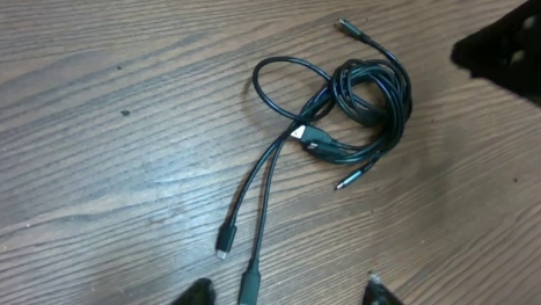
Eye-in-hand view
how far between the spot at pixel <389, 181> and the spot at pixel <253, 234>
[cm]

It's about 15.3 cm.

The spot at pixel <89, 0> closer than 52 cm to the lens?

yes

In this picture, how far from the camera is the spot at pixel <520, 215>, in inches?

Roughly 16.6 in.

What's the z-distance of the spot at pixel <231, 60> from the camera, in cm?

Its depth is about 36.0 cm.

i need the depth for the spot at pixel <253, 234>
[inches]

Close to 12.8 in.

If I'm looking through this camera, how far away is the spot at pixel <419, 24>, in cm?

The depth is 44.6 cm.

